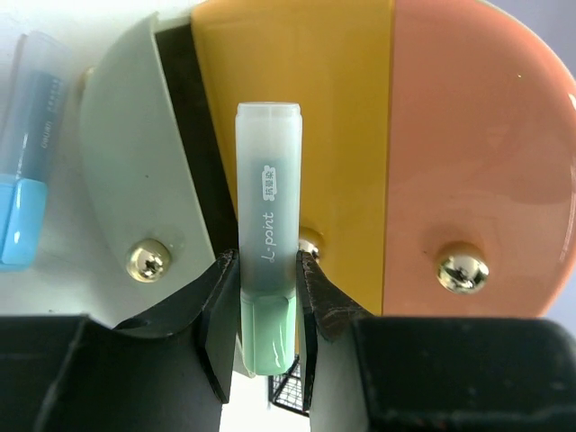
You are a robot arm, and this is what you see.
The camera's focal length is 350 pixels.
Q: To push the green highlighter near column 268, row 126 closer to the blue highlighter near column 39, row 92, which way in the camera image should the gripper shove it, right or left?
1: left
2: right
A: 1
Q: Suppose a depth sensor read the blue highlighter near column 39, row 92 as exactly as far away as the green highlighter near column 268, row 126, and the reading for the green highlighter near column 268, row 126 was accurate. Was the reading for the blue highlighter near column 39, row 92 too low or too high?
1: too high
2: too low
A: 2
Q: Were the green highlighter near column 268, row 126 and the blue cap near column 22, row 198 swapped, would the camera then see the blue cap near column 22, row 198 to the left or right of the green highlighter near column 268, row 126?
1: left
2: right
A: 2
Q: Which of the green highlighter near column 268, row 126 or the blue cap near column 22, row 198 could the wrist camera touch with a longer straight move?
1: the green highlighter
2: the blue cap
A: 2
